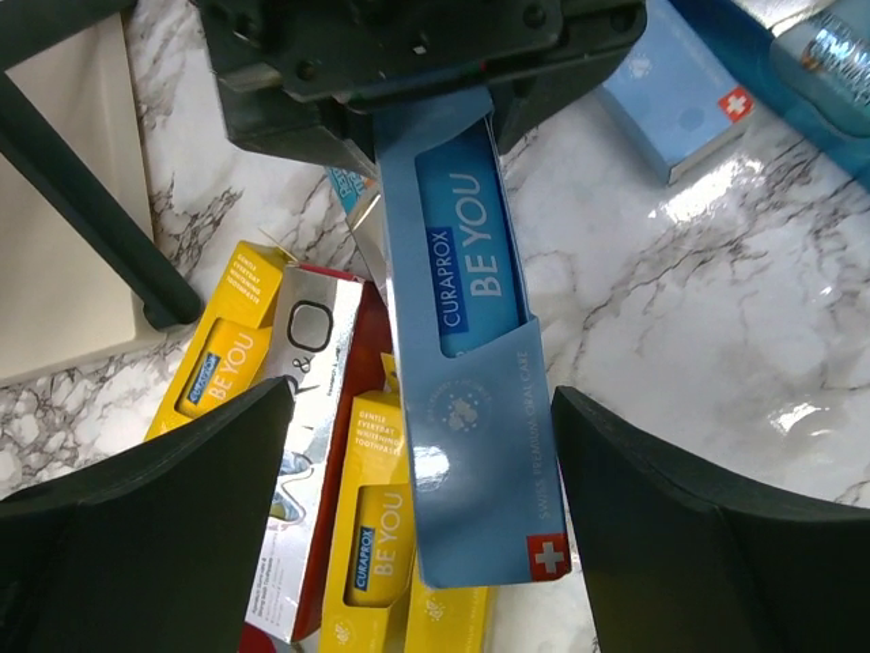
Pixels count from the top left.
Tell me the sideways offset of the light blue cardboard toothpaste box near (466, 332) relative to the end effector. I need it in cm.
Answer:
Something like 1.4cm right.
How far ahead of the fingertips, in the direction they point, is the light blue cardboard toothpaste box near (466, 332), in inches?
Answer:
0.4in.
